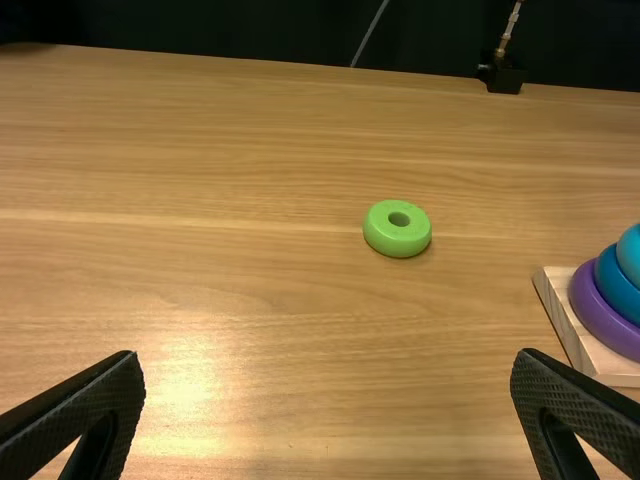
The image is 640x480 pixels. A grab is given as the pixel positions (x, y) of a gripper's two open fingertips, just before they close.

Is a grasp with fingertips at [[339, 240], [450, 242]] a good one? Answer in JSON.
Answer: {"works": true}

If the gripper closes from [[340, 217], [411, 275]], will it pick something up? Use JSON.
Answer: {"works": false, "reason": "slips"}

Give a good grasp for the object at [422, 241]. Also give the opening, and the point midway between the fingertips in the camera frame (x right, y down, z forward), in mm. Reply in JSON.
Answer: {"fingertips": [[350, 221], [441, 247]], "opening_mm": 73, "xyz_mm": [56, -3, 308]}

